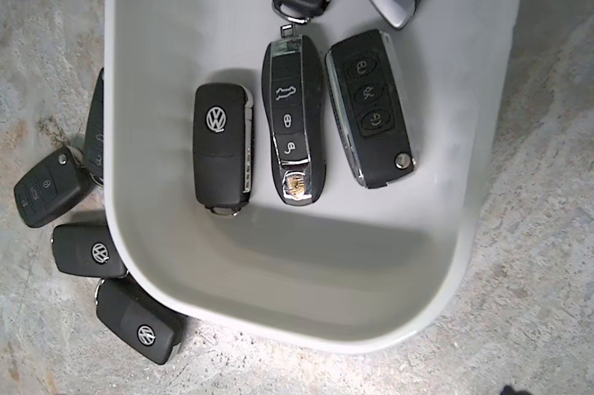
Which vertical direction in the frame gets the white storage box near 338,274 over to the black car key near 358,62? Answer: up
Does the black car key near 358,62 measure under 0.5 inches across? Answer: No.
